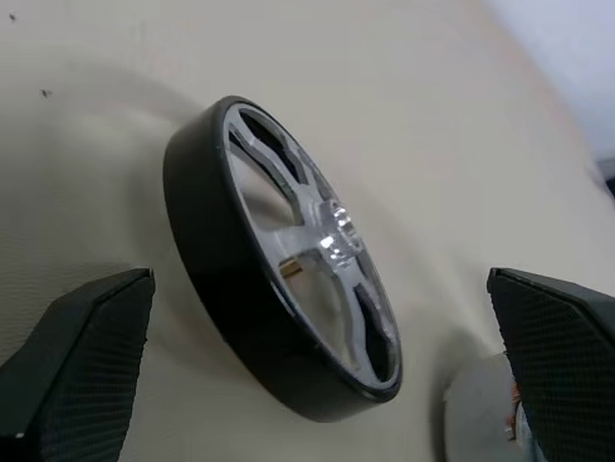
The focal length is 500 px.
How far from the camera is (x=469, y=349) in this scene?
0.22m

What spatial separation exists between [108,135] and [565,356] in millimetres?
110

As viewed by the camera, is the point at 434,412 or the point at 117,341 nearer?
the point at 117,341

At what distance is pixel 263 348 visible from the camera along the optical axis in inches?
3.86

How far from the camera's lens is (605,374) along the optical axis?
0.07 meters

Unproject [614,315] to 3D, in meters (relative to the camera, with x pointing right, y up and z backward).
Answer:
(0.045, -0.012, -0.074)

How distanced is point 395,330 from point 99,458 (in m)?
0.10

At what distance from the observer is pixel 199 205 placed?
9.9 cm

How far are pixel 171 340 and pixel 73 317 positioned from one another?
4.0 cm

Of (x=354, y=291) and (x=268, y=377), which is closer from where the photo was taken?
(x=268, y=377)

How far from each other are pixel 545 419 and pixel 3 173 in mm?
112

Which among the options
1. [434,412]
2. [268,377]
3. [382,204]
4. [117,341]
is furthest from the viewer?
[382,204]

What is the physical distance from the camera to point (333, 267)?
0.457ft

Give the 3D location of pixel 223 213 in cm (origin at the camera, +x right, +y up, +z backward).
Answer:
(-1.7, 0.3, -9.6)

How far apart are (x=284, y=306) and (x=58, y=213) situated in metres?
0.05

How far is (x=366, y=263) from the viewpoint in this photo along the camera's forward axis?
0.16 metres

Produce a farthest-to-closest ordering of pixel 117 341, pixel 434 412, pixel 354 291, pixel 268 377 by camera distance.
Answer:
1. pixel 434 412
2. pixel 354 291
3. pixel 268 377
4. pixel 117 341

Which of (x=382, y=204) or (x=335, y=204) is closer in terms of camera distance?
(x=335, y=204)

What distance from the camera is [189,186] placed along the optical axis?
101 millimetres

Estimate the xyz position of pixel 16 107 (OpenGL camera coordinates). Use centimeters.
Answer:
(-6.5, 2.8, -10.7)

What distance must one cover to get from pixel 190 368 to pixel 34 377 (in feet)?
0.17

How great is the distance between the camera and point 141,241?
116 mm

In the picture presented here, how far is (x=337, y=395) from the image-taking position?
4.20 inches
